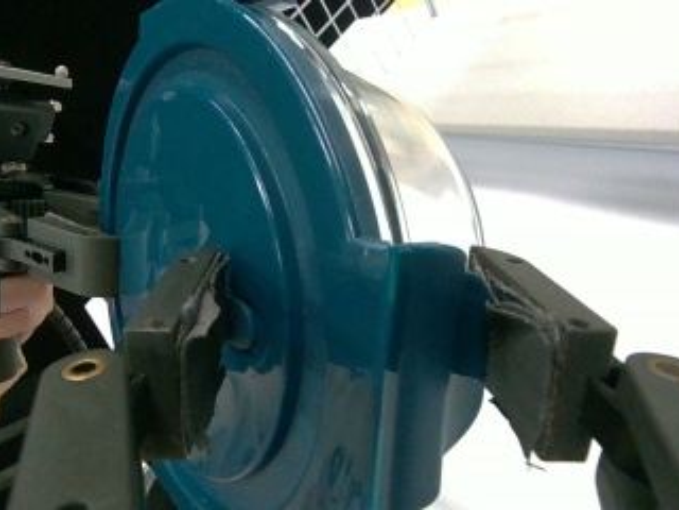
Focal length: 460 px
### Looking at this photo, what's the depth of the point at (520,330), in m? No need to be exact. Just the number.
0.08

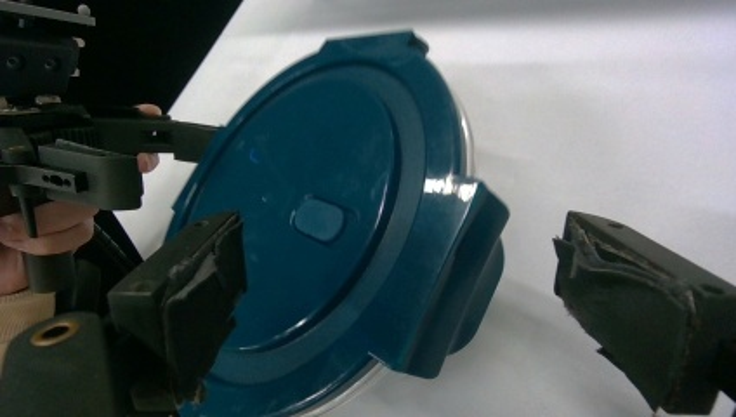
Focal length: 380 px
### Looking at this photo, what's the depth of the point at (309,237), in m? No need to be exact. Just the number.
0.12

